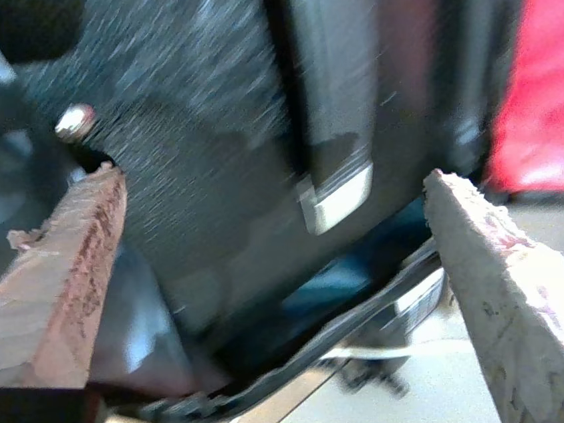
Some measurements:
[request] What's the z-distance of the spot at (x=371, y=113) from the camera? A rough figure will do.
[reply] Roughly 17cm.
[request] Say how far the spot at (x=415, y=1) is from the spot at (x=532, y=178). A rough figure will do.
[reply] ~14cm
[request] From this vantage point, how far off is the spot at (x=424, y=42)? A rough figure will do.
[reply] Looks like 17cm.
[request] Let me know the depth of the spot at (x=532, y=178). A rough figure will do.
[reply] Approximately 25cm.
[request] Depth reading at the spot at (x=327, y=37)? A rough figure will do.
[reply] About 14cm from the camera.
